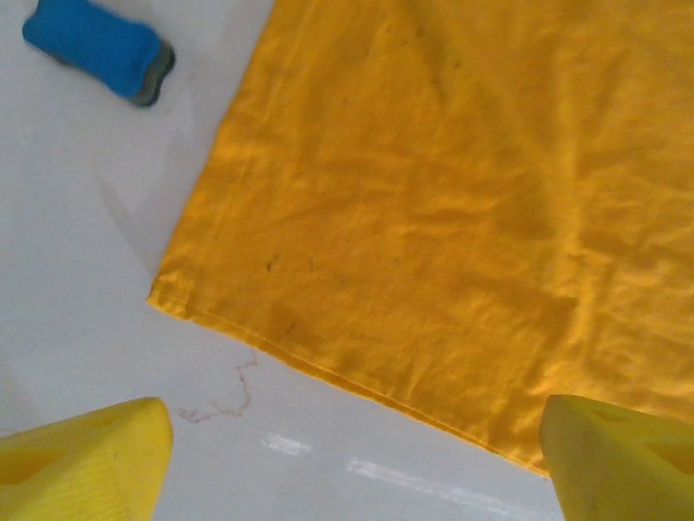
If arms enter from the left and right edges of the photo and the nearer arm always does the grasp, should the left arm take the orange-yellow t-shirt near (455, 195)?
no
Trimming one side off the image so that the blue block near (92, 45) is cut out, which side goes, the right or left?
left
